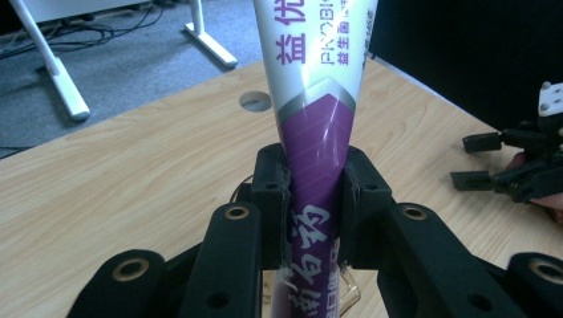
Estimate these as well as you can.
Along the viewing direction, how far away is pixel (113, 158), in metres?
0.339
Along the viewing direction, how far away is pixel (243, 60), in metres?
1.578
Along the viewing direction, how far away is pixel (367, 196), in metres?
0.076
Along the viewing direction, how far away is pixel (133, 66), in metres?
1.467
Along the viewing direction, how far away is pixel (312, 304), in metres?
0.092
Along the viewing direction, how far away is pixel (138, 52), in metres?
1.553
